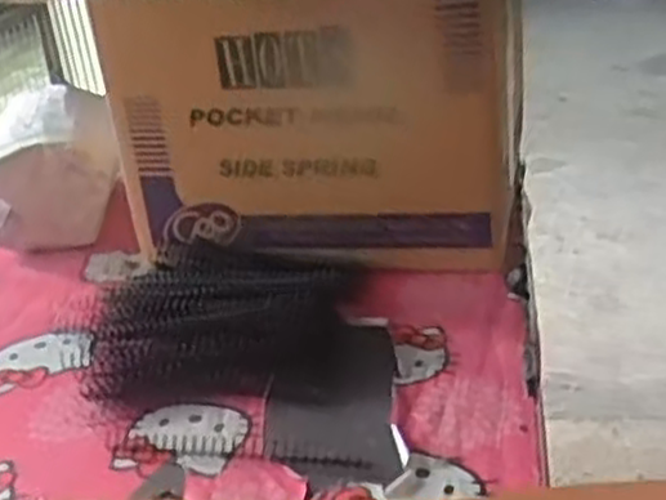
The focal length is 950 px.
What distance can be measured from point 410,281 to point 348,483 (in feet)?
0.760

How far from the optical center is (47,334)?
28.52 inches

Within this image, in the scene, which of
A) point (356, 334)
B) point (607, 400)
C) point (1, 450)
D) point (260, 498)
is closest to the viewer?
point (260, 498)

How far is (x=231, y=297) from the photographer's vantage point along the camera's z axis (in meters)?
0.675

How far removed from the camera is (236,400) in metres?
0.618

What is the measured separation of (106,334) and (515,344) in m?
0.286

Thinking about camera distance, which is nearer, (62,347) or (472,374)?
(472,374)

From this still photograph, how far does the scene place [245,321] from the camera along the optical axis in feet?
2.121

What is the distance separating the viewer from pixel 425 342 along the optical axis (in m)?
0.661

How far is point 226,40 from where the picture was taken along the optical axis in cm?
70.8

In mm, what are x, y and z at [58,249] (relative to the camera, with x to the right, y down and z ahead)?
(-255, -1, 879)

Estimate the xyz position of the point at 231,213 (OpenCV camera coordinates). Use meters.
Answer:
(-0.083, -0.030, 0.771)

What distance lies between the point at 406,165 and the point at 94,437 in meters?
0.301

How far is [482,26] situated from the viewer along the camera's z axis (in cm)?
66.4

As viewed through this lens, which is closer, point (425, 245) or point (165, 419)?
point (165, 419)

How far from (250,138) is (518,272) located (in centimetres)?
23.1

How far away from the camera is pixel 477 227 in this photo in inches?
28.32

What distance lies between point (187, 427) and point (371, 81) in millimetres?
266

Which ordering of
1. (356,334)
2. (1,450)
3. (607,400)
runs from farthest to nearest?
(607,400) > (356,334) > (1,450)

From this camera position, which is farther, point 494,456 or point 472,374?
point 472,374

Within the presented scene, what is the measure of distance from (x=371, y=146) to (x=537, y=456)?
0.899ft

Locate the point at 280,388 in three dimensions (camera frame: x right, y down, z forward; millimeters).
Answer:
(-34, 89, 613)

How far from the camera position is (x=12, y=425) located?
2.046ft
